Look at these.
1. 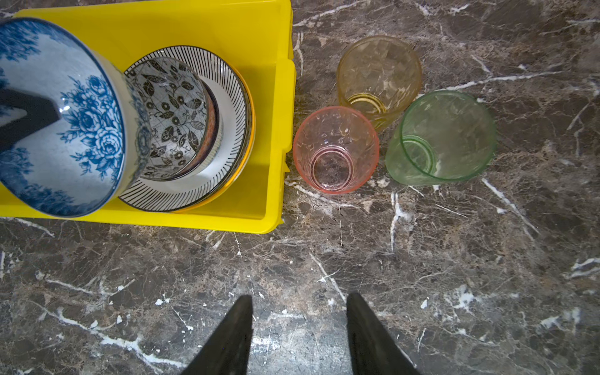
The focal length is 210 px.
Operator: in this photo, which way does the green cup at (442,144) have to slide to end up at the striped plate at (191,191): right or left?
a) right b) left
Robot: b)
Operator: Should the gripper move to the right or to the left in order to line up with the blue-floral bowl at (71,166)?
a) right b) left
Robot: b)
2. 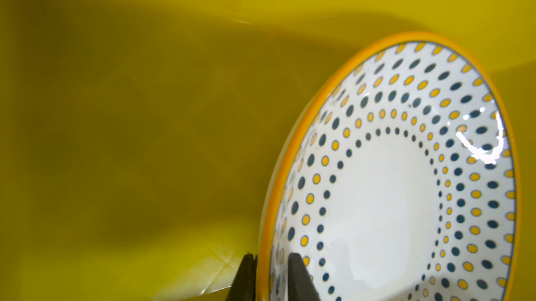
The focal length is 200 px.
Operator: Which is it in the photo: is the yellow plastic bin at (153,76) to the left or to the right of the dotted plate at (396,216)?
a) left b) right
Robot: a)
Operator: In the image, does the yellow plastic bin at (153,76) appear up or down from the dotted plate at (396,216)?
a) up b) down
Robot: a)
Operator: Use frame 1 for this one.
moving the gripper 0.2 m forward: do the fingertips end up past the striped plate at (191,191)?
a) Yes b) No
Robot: a)
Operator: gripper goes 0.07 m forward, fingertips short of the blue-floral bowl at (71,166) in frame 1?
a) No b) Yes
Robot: b)
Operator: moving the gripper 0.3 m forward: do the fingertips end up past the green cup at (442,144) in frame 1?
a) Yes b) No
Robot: a)
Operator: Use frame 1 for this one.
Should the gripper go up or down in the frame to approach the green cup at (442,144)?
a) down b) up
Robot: b)
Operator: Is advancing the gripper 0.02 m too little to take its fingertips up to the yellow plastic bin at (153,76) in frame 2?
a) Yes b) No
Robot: a)
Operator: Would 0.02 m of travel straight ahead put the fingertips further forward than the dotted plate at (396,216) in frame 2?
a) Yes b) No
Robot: b)
